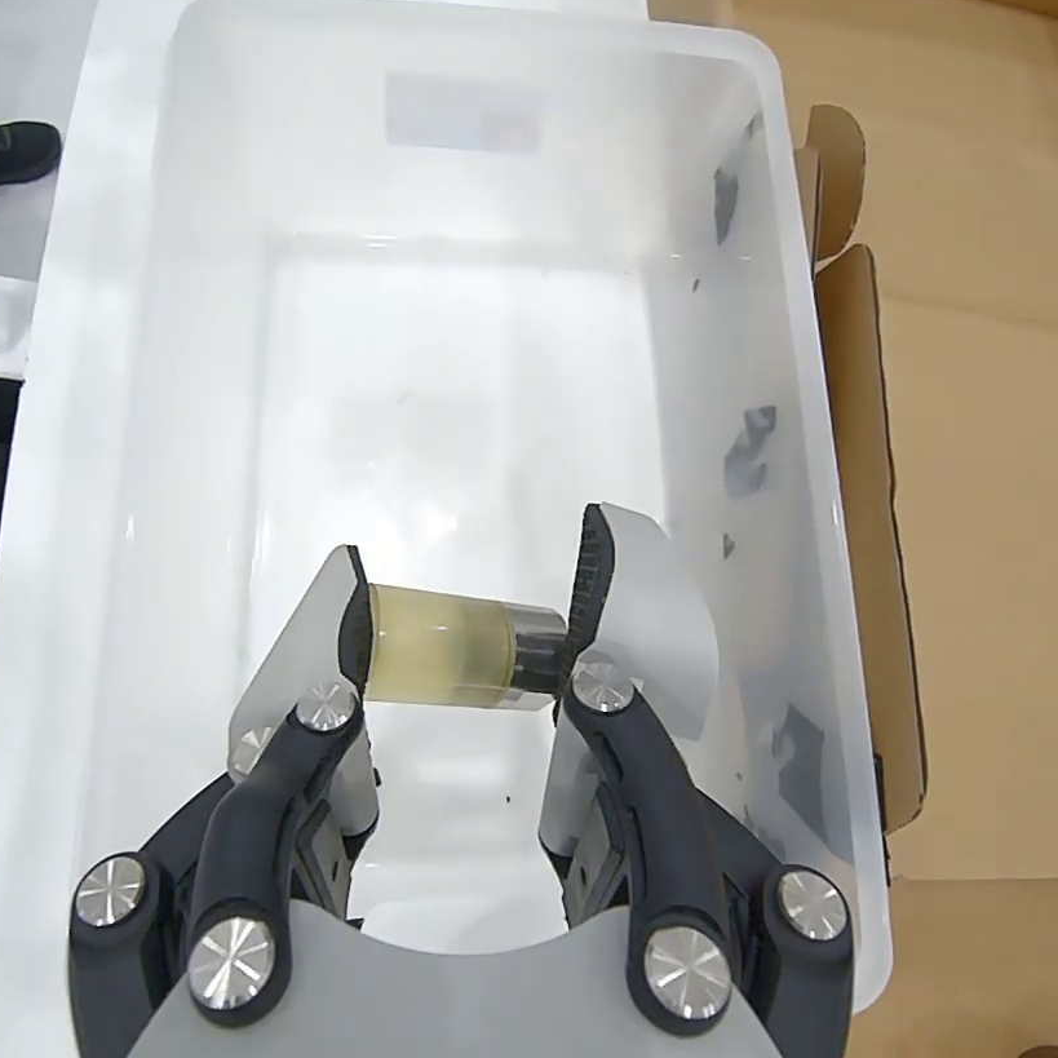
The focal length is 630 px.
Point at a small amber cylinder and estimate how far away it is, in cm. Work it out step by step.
Position in the image: (434, 647)
Opposite edges: (462, 706), (468, 597)
Size in pixels = √((468 − 462)² + (706 − 597)²) = 109 px
Actual size ≈ 2.2 cm
Distance = focal length × actual size / size in pixels = 630 × 2.2 / 109 = 12.7 cm
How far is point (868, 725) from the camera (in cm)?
15.6
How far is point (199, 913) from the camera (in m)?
0.06
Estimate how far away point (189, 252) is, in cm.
21.4
